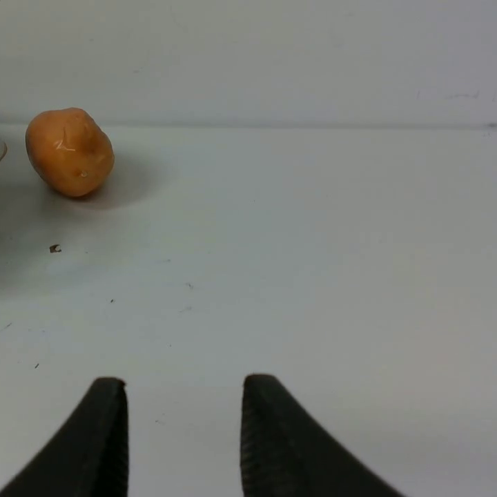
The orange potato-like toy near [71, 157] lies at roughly 445 mm from the camera.
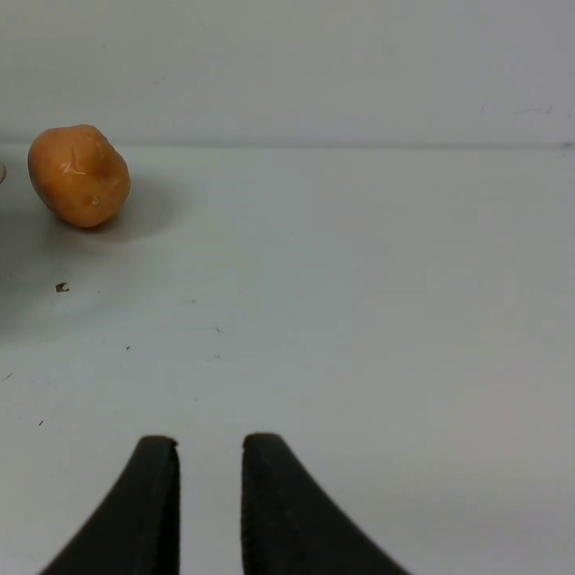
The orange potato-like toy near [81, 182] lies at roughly 445 mm from the camera.
